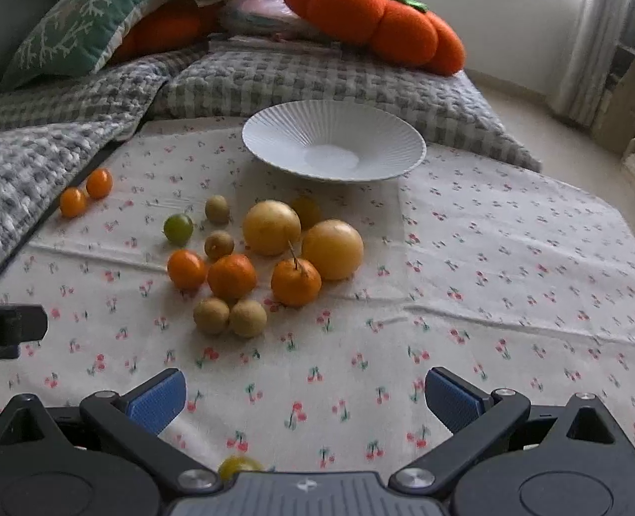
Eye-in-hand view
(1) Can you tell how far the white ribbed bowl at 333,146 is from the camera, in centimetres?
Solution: around 45.8 centimetres
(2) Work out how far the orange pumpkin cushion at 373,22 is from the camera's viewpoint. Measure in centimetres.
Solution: around 50.9 centimetres
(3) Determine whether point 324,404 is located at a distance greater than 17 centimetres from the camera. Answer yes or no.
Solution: yes
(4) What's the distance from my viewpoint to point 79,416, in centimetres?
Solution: around 7.2 centimetres
